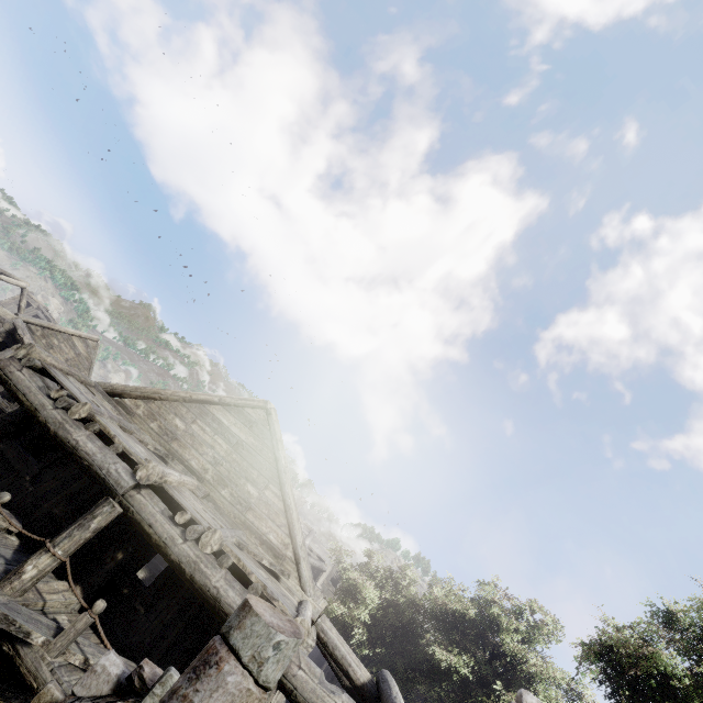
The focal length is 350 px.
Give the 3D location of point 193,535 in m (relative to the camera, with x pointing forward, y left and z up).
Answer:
(6.70, 3.00, -3.51)

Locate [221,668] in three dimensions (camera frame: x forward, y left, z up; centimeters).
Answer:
(214, 79, -193)

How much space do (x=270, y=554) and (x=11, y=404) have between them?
22.5 metres

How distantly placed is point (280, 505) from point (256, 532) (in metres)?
0.85

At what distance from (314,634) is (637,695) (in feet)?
21.2

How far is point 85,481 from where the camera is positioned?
8758 millimetres

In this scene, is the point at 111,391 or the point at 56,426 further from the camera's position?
the point at 111,391

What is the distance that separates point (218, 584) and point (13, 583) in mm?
3110

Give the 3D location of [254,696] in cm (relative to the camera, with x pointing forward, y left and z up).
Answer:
(213, 59, -209)

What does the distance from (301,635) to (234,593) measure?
16.0ft

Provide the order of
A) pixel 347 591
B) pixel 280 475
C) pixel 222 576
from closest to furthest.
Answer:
1. pixel 222 576
2. pixel 280 475
3. pixel 347 591

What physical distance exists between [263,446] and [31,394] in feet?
18.0

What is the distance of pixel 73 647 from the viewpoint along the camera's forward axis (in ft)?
18.7

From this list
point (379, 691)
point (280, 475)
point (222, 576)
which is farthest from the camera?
point (280, 475)

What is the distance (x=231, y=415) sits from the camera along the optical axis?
10828mm

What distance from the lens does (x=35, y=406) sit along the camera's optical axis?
296 inches

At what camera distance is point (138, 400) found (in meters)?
10.7

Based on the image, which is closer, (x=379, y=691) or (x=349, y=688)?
(x=379, y=691)

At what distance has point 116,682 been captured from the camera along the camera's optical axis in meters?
4.10

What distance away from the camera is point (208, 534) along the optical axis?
6.82 metres

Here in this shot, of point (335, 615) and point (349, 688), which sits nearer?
point (349, 688)

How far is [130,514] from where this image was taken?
267 inches

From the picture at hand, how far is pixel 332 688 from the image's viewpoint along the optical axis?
600 cm
